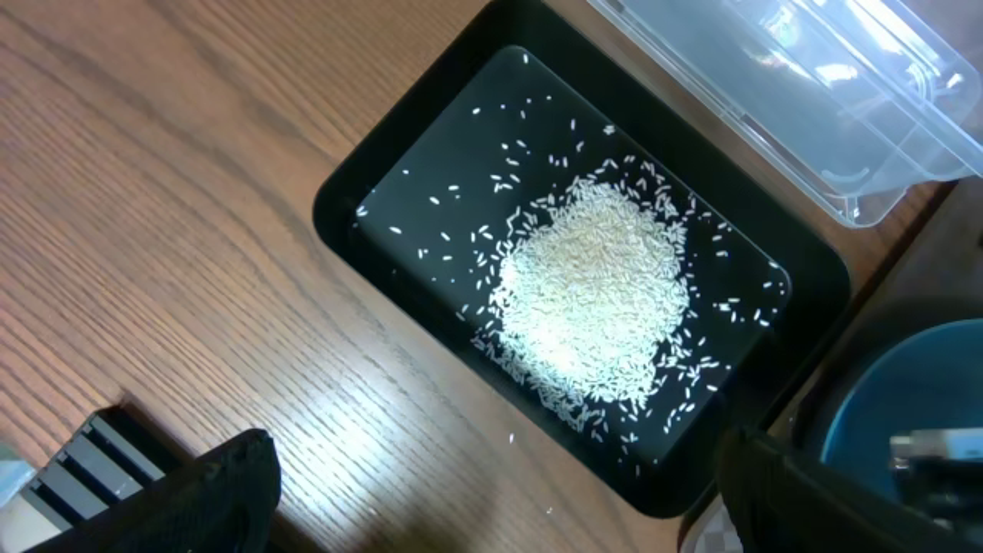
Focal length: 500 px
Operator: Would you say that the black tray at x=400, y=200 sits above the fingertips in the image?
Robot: yes
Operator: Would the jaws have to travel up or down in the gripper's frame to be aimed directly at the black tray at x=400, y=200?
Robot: down
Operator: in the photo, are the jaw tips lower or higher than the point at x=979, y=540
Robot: higher
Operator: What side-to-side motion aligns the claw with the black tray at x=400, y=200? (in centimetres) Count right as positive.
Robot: -5.9
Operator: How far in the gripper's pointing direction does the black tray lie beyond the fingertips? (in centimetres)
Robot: 22.9
